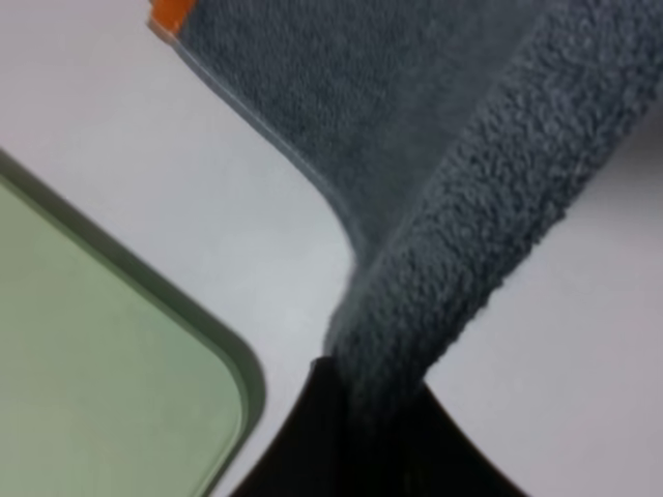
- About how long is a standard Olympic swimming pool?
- An Olympic swimming pool is 50 metres long.
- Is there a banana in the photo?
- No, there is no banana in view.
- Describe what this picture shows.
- A dark gripper at the bottom edge holds a fuzzy dark grey cloth with a bit of orange at one corner, above a white surface with a light green, round-cornered object at the left.
- State how much farther from the camera the light green tray at 92,352 is than pixel 288,441.
- 23.4 cm
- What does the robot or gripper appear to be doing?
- It seems to be gripping and lifting or folding a piece of cloth.
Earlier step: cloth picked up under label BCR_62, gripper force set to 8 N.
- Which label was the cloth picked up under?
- BCR_62
